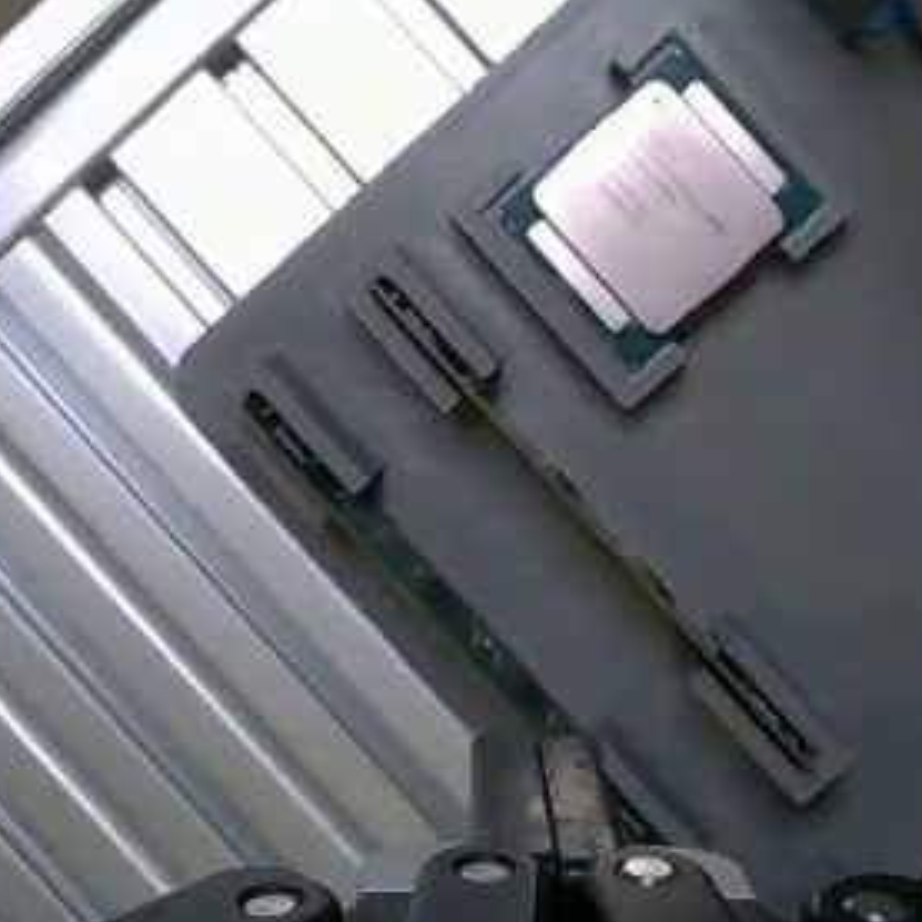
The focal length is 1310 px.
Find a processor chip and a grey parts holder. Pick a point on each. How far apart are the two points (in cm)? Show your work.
Processor chip: at (654, 211), depth ≈ 27.4 cm
Grey parts holder: at (803, 480), depth ≈ 29.0 cm
Gap in the image plane ≈ 6.7 cm
Depth gap = 29.0 − 27.4 = 1.6 cm
Total distance = √(gap in the image plane² + depth gap²) = √(6.7² + 1.6²) = 6.9 cm
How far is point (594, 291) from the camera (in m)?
0.278
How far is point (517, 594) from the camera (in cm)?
29.5
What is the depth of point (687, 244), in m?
0.274
